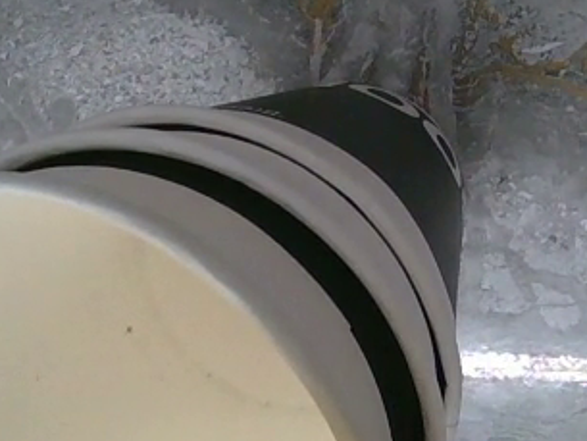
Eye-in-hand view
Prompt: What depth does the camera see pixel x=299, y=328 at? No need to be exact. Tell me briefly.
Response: Looks like 8 centimeters.

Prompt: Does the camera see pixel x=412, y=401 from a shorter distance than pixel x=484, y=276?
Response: yes

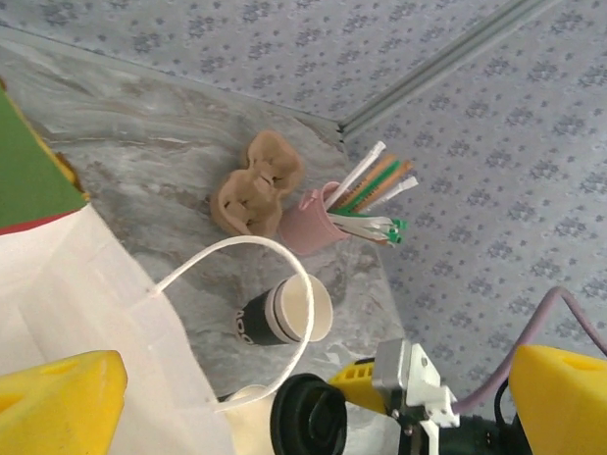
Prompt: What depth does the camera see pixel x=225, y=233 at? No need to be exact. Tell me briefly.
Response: Looks like 60 centimeters.

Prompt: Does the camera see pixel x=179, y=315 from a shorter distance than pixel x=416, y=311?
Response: yes

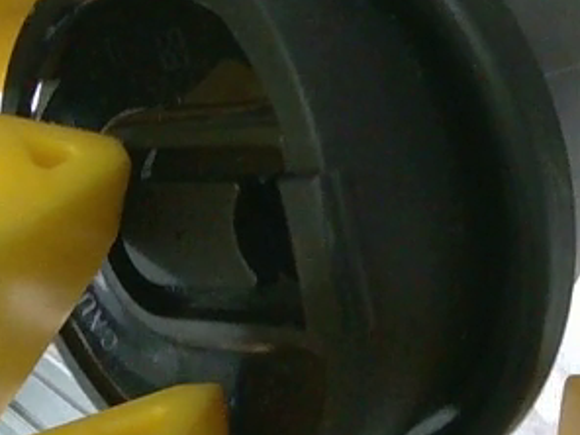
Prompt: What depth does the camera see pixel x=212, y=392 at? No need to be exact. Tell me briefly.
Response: Looks like 9 centimeters.

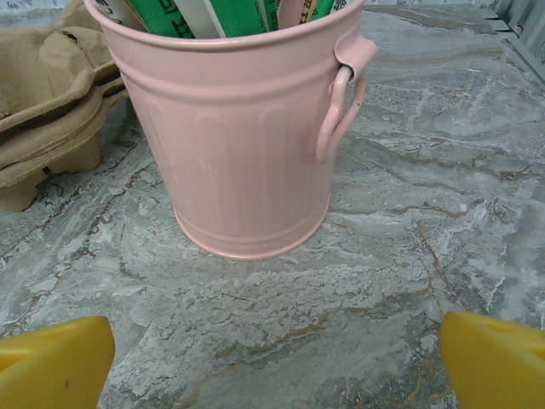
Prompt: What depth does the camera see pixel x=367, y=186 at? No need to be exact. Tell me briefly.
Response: Looks like 20 centimeters.

